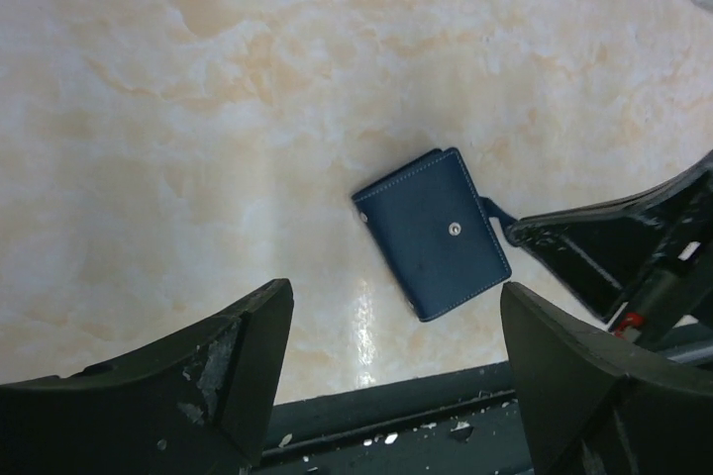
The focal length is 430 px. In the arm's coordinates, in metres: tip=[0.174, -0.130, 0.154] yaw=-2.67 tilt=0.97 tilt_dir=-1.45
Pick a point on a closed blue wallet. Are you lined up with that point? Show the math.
Closed blue wallet: at (431, 234)
Spot straight below the gripper: (292, 270)
Gap right in the picture ≈ 0.089 m
Gap up in the picture ≈ 0.024 m
Picture right, in the arm's axes = (cos(yaw), sin(yaw)) = (cos(-2.67), sin(-2.67)) = (-0.891, -0.454)
Picture up, in the arm's axes = (-sin(yaw), cos(yaw)) = (0.454, -0.891)
Move = gap right × picture right + gap up × picture up = 0.089 × (-0.891, -0.454) + 0.024 × (0.454, -0.891) = (-0.068, -0.062) m
Goal = tip + move = (0.174, -0.130) + (-0.068, -0.062) = (0.106, -0.192) m
Distance to move = √((-0.068)² + (-0.062)²) = 0.092 m
Lined up (within 0.02 m)? 0.092 ≥ 0.02, so no
